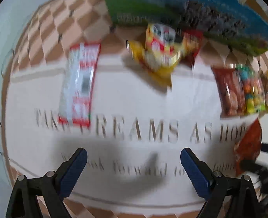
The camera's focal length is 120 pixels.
The distance from the camera to the spot at <95, 50> is 0.182 m.
From the viewpoint of this photo, the yellow chip bag near <159, 50> is 0.153 m away.
In this image, the depth of the spot at <45, 169> is roughly 0.184 m.
